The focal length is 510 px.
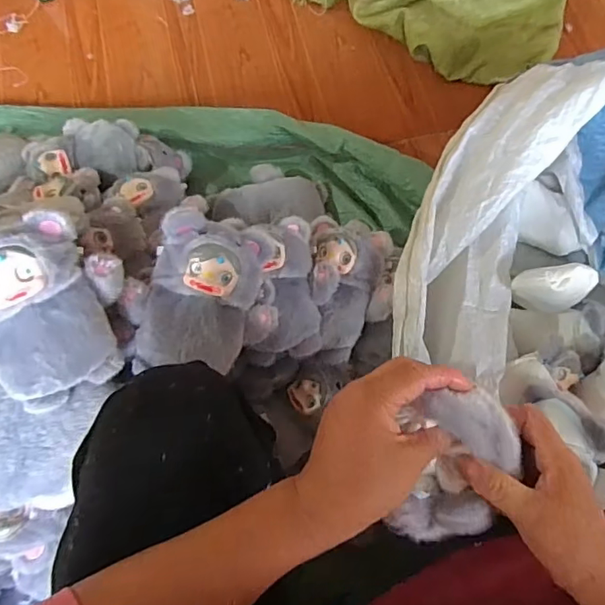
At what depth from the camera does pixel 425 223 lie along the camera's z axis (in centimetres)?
66.0

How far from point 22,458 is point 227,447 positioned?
0.257 meters

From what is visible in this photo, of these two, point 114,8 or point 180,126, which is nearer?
point 180,126

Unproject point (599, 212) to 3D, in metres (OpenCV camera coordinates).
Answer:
(0.481, -0.146, 0.776)

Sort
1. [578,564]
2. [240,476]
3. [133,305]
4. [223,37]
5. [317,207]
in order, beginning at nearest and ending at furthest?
1. [578,564]
2. [240,476]
3. [133,305]
4. [317,207]
5. [223,37]

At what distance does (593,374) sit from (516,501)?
1.448ft

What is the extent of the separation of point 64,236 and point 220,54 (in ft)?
2.067

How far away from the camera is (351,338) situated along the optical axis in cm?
67.7

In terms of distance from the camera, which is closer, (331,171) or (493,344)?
(493,344)

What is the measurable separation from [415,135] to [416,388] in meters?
0.709

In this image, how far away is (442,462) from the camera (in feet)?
1.229

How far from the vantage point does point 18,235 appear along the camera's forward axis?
516mm

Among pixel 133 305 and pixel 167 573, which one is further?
pixel 133 305

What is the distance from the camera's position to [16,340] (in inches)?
20.69

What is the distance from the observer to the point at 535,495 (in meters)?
0.337

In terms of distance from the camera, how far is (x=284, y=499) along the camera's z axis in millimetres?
345

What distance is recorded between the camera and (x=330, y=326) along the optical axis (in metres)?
0.679

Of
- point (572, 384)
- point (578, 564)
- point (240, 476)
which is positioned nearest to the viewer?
point (578, 564)

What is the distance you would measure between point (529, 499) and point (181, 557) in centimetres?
22.7

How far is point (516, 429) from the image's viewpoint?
1.199 feet

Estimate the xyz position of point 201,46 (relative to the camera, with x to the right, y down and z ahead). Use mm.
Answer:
(-202, -517, 1001)

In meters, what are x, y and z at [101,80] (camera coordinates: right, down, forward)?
(-0.392, -0.437, 0.993)

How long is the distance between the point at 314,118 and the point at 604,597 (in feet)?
2.787
